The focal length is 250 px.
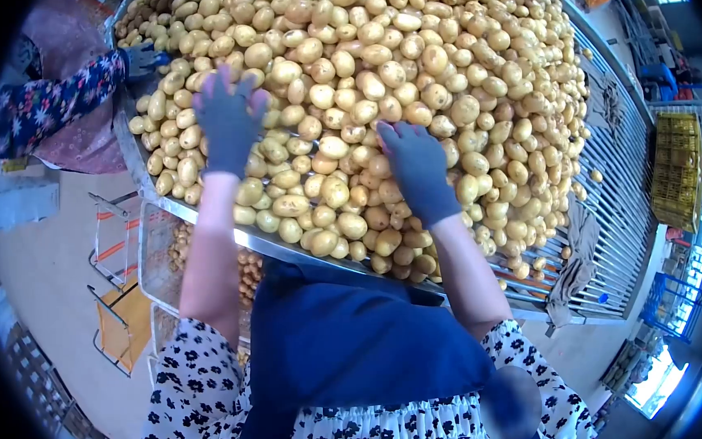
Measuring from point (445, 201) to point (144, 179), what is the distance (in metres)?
0.538

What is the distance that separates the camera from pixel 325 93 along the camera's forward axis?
0.355 metres

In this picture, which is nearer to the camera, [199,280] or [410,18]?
[199,280]

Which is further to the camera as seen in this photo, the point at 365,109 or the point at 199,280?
the point at 365,109

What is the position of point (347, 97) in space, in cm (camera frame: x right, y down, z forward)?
(-0.8, -18.6, 35.3)

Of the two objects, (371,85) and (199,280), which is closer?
(199,280)

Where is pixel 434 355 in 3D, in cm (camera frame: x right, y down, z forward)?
(6.8, 11.4, 18.0)

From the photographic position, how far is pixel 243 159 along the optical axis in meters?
0.297

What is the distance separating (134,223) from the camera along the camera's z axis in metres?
0.595

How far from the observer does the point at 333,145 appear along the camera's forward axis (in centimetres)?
37.3

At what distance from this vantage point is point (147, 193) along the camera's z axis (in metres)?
0.371

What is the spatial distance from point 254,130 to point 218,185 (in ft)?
0.305

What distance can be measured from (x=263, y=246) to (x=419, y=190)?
27.2 cm

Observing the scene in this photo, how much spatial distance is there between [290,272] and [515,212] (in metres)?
0.464

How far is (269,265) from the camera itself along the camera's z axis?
420 millimetres

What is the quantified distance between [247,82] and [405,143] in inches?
9.57

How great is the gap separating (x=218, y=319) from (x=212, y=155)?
0.207 meters

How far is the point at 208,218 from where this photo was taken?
26.8 centimetres

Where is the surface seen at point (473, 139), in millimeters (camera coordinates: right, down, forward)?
(185, -120, 338)

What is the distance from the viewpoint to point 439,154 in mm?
322

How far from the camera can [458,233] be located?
1.003 feet
